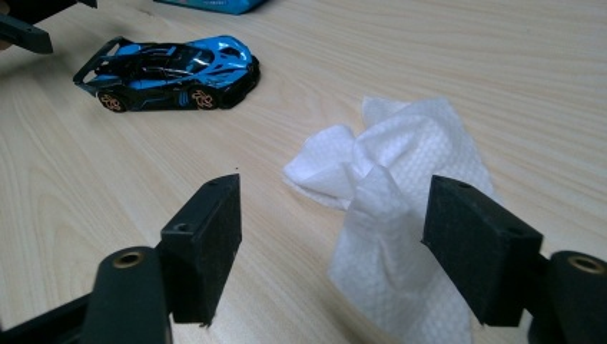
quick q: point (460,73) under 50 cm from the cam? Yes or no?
yes
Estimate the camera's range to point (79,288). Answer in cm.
16.7 cm
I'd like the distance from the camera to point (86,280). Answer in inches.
6.7 in
